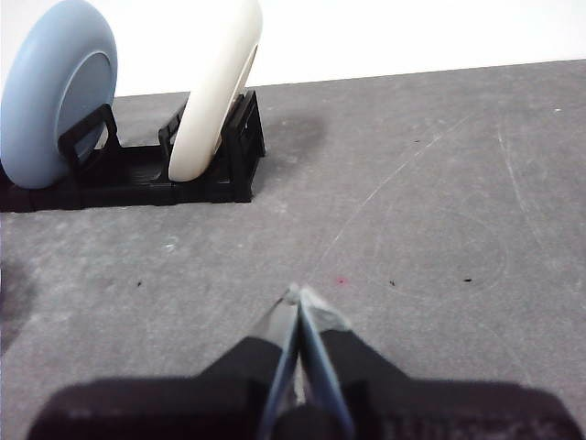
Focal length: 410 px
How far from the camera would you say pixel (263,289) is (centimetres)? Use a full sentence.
Pixel (263,289) appears at a camera distance of 31.0 cm.
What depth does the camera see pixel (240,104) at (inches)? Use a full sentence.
The distance between the lens and pixel (240,104) is 16.8 in.
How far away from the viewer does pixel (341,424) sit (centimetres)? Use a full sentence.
The depth of pixel (341,424) is 7.5 cm.
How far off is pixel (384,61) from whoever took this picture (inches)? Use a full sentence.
In this image, the depth of pixel (384,61) is roughly 28.5 in.
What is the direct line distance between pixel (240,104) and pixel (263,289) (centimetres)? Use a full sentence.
The straight-line distance between pixel (240,104) and pixel (263,289) is 21.1 cm.
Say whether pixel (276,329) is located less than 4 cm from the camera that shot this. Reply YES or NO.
NO
